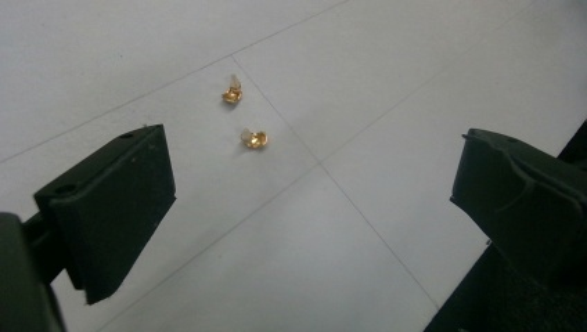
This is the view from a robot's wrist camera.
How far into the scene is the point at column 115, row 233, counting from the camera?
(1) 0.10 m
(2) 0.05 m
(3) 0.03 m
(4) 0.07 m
(4) 0.07 m
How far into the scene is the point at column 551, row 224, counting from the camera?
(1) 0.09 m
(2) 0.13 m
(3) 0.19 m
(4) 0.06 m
(4) 0.06 m
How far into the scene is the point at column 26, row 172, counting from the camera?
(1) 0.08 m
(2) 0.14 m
(2) 0.14 m
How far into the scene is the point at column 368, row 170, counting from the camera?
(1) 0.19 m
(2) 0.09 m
(1) 0.19 m
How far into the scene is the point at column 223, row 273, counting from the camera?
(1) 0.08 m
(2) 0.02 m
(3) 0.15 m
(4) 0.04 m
(3) 0.15 m
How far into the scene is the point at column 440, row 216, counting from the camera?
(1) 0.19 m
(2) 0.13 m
(1) 0.19 m
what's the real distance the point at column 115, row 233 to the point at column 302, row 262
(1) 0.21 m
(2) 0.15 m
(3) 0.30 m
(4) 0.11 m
(4) 0.11 m
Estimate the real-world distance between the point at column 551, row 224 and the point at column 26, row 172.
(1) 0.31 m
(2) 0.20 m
(2) 0.20 m
